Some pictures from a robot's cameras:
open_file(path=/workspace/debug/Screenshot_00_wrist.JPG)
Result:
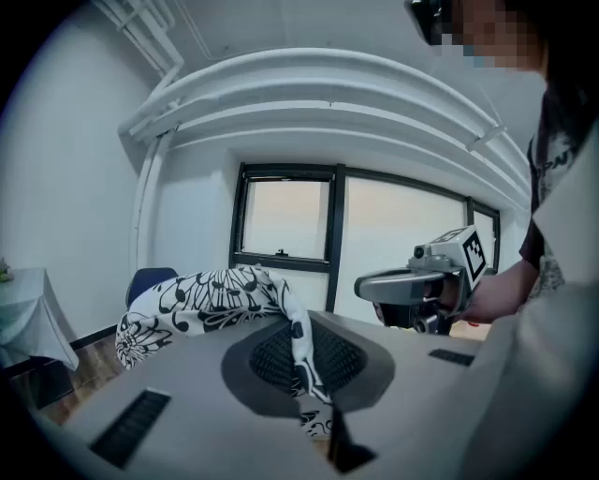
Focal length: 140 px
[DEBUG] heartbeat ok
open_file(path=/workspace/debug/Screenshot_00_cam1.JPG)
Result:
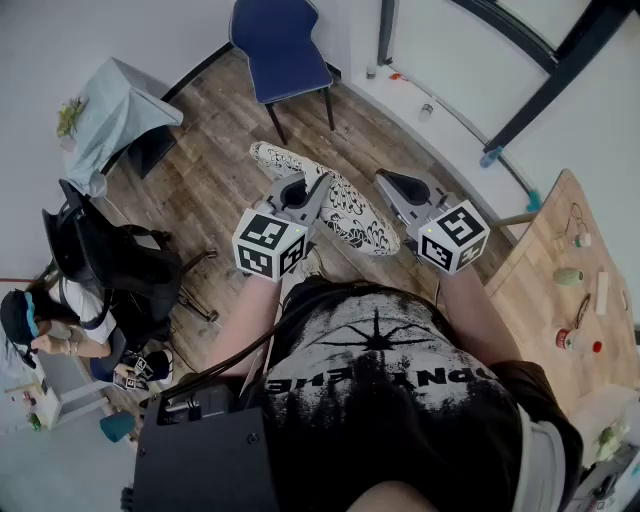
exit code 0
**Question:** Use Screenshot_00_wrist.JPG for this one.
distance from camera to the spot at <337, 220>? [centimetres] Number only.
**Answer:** 109.7

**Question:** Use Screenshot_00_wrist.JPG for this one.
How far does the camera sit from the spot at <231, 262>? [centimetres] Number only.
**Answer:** 118.5

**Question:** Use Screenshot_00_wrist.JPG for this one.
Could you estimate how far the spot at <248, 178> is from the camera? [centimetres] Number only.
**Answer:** 119.4

